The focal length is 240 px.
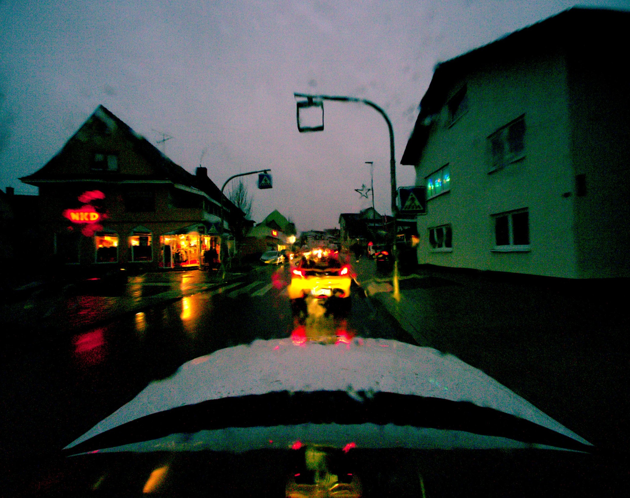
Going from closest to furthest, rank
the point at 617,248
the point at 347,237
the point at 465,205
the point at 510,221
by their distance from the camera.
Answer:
the point at 617,248 → the point at 510,221 → the point at 465,205 → the point at 347,237

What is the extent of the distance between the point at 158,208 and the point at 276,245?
23964mm

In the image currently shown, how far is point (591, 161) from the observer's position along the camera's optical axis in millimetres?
5826

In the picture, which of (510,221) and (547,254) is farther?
(510,221)

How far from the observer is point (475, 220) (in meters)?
9.14

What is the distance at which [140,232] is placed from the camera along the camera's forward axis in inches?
722

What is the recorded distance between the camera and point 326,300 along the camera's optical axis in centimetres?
603

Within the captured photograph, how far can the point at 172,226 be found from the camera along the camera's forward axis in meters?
19.1

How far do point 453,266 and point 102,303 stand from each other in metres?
13.2

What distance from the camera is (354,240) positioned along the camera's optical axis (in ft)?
199

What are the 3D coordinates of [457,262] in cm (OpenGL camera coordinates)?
(607, -67, -1037)

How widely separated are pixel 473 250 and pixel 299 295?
24.3ft

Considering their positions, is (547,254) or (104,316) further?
(547,254)

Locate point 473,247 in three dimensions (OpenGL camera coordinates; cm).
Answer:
(608, 2, -927)

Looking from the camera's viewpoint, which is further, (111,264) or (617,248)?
(111,264)

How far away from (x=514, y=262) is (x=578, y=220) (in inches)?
80.3

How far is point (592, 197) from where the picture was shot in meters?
5.80

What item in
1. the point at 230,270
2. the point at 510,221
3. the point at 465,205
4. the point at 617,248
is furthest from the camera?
the point at 230,270

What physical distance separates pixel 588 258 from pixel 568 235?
2.19ft

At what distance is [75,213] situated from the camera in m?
18.2

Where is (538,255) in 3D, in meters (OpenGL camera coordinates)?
(6.21, -0.21, -6.69)

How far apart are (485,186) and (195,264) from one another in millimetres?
21597

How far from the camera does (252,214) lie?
17476mm
